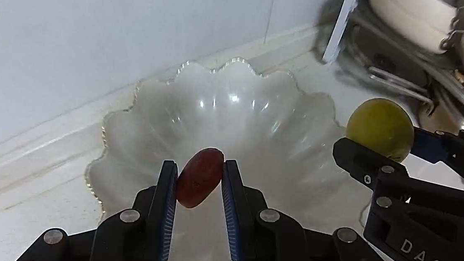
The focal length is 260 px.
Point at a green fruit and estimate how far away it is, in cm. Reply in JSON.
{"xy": [380, 130], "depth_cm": 12.1}
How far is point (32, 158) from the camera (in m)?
0.257
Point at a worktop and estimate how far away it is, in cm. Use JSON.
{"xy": [6, 195], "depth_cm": 24.7}
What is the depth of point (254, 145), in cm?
31.0
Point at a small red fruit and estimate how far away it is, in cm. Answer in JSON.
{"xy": [200, 182], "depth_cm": 11.1}
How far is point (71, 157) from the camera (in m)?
0.291
